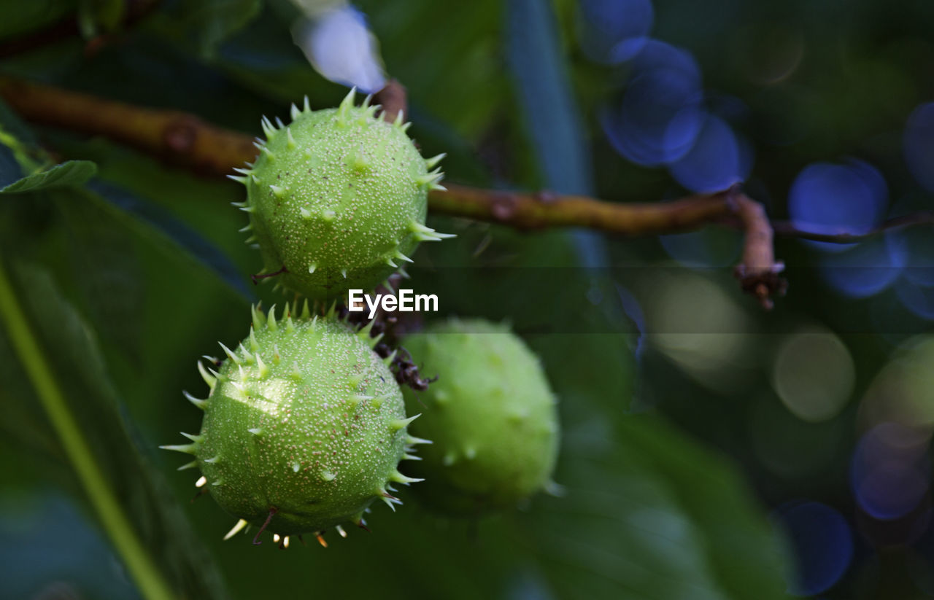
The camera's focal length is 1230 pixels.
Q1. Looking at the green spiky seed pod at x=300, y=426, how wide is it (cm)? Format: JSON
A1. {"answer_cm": 4.5}

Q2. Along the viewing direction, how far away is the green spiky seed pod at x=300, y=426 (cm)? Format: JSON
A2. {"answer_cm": 24.8}

